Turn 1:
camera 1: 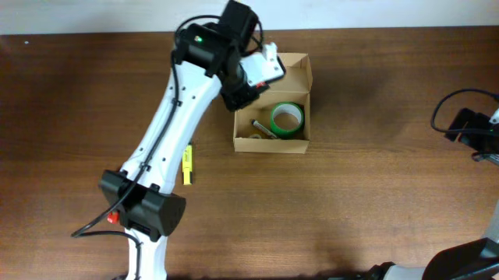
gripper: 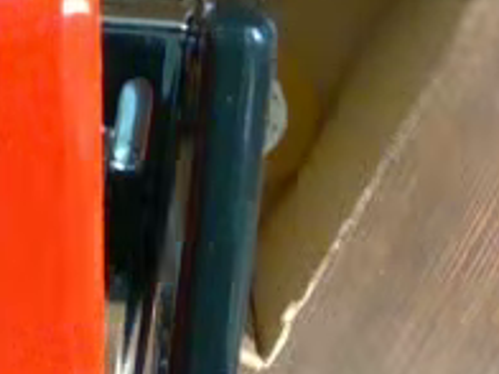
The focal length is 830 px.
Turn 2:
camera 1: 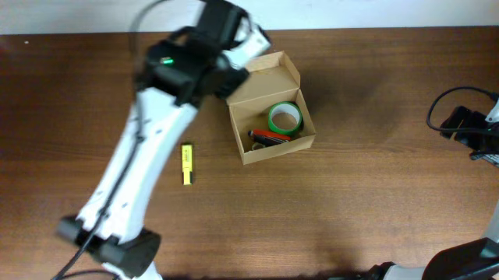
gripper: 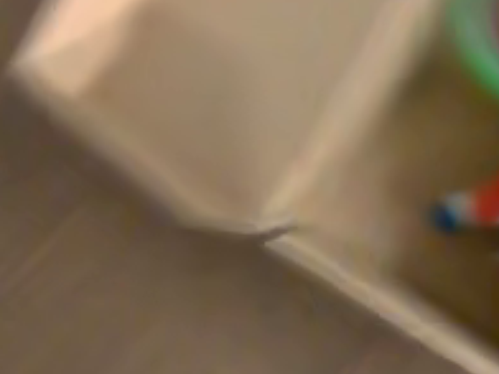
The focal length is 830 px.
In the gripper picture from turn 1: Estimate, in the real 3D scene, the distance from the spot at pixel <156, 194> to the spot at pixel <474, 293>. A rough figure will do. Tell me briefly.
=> Roughly 11 inches in a straight line.
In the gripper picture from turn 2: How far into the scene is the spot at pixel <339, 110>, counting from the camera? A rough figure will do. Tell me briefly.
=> Maybe 12 inches.
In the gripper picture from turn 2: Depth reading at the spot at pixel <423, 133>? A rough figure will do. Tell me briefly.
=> Depth: 16 inches.
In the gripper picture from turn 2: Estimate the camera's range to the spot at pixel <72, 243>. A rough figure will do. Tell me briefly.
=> It's roughly 17 inches from the lens.
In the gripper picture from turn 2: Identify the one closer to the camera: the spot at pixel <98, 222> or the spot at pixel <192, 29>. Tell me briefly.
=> The nearer one is the spot at pixel <192, 29>.
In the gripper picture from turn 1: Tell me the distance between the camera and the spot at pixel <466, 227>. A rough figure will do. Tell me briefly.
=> 13 inches or so.
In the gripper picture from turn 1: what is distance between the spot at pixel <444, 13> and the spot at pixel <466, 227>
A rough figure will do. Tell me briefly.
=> Best guess: 5 inches.
